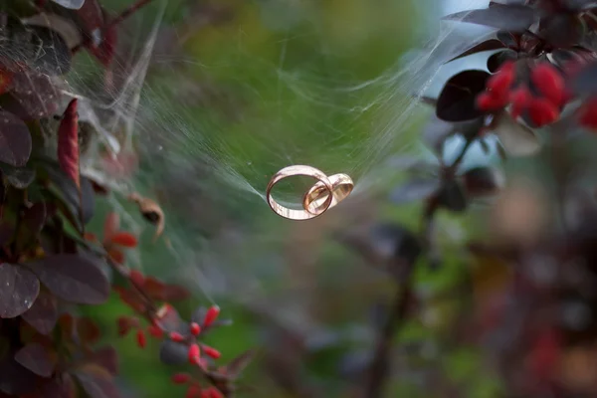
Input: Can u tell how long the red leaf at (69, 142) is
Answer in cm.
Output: 2.8
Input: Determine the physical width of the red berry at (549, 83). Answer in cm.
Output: 0.7
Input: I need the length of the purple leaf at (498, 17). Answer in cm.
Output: 2.7
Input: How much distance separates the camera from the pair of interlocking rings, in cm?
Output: 31.0
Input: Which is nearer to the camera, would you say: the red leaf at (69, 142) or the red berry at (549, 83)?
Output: red berry
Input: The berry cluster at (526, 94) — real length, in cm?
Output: 2.5
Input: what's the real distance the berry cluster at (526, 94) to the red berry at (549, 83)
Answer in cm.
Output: 0.8
